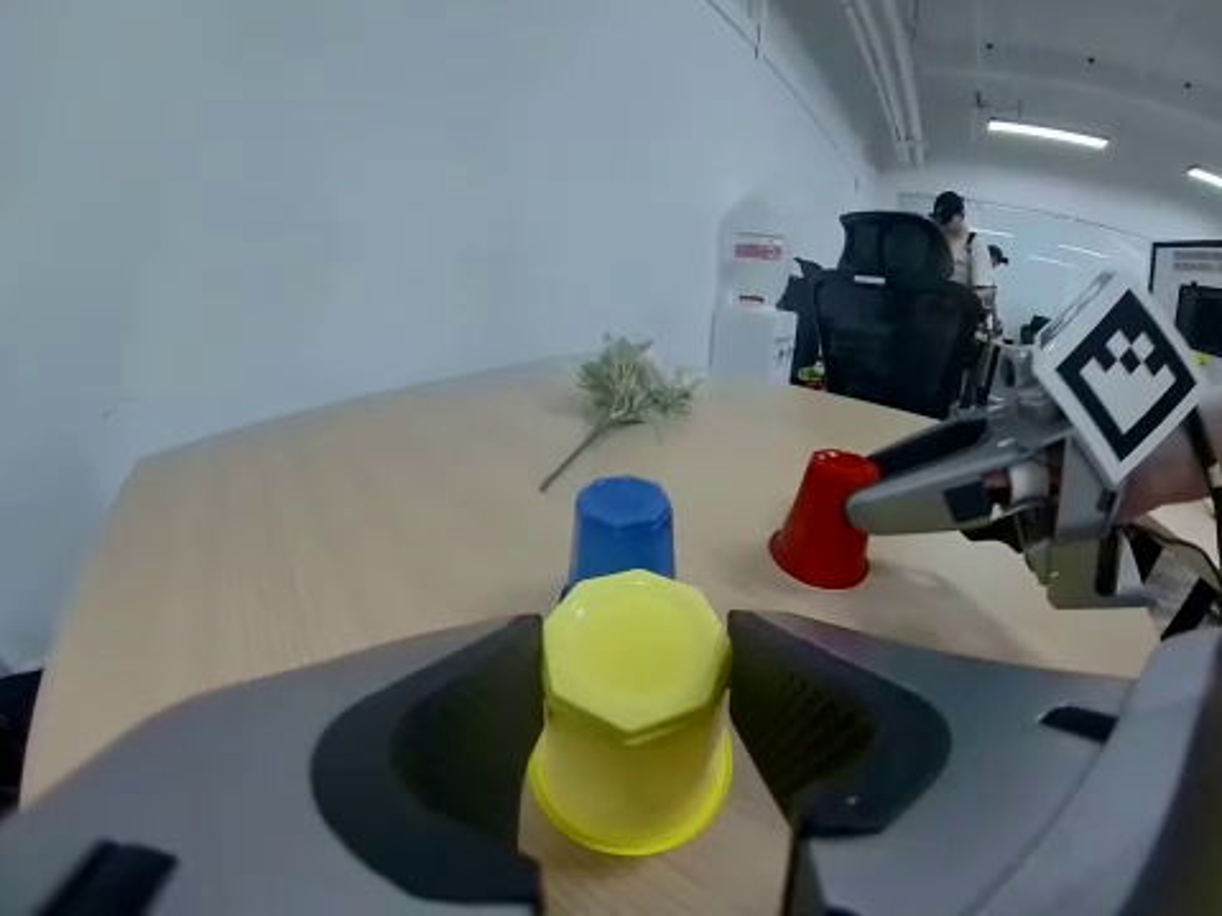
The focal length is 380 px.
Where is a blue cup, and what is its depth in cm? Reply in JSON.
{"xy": [621, 531], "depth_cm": 17.3}
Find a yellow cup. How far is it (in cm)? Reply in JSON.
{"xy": [631, 715], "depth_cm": 7.3}
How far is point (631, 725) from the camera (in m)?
0.072
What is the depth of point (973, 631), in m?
0.187
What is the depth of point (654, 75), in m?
1.012
